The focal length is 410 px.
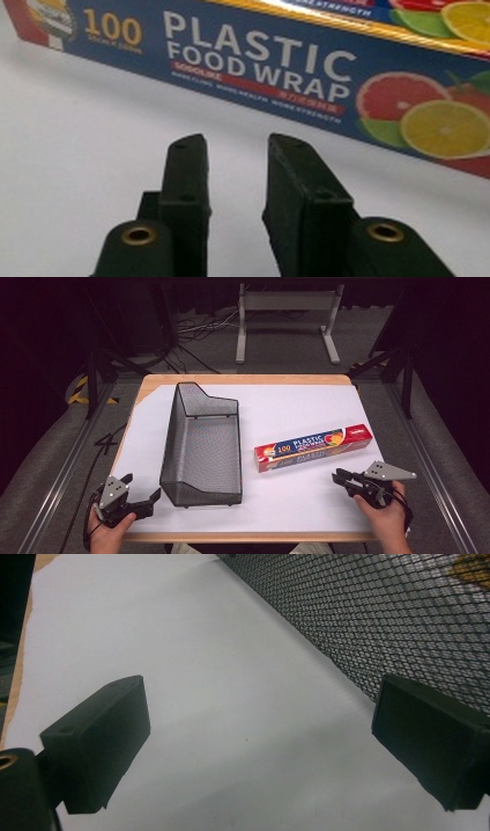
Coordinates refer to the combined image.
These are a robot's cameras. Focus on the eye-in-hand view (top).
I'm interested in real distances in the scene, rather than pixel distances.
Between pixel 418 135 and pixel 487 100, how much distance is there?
0.091 ft

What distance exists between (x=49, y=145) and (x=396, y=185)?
0.15 metres

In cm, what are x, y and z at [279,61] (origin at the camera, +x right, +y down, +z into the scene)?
(1.4, -3.3, 17.5)

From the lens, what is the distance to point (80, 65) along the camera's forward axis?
22.2cm

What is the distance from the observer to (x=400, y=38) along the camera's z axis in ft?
0.49

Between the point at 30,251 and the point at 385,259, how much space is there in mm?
135

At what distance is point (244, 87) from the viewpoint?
0.19 metres

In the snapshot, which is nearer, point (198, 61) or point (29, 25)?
point (198, 61)

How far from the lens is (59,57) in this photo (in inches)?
8.93

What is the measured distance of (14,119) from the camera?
193mm

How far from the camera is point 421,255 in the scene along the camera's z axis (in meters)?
0.07

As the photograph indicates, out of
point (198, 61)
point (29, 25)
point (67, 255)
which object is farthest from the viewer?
point (29, 25)

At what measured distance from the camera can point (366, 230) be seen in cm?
7.3

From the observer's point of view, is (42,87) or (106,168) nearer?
(106,168)

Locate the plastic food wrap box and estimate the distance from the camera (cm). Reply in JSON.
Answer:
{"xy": [330, 55], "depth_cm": 16.4}

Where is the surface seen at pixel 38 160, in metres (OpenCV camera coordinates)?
(-0.094, 0.010, 0.177)

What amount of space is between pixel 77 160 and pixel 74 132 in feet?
0.06

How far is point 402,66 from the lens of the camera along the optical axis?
0.16m
